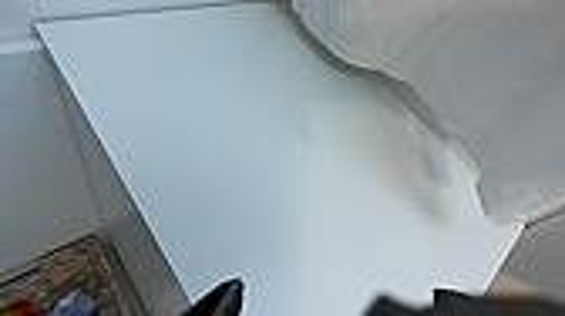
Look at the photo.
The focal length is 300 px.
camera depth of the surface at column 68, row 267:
27.9 in.
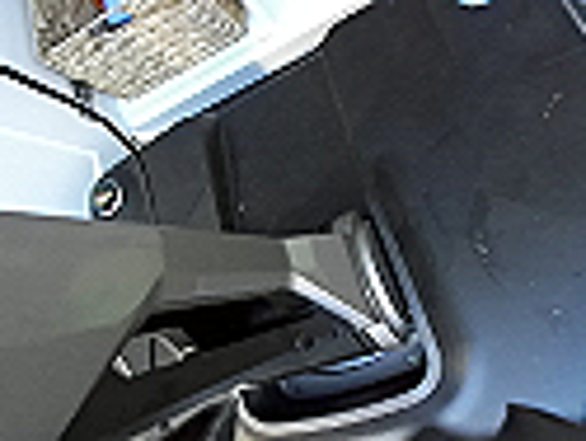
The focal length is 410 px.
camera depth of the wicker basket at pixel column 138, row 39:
27.0 in.
